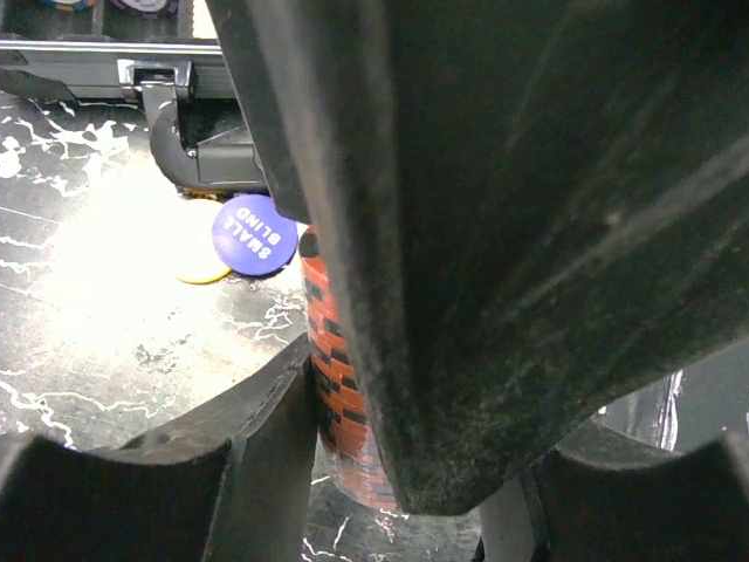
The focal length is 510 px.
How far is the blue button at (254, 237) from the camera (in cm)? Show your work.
Physical size ≈ 4.7 cm
Edge pixels: (224, 207), (282, 265)
Apparent size = √((282 - 224)² + (265 - 207)²) = 82 px
Distance from the camera = focal length · physical size / apparent size = 510 · 4.7 / 82 = 29.2 cm
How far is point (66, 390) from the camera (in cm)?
25.6
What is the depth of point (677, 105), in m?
0.043
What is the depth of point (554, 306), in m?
0.051
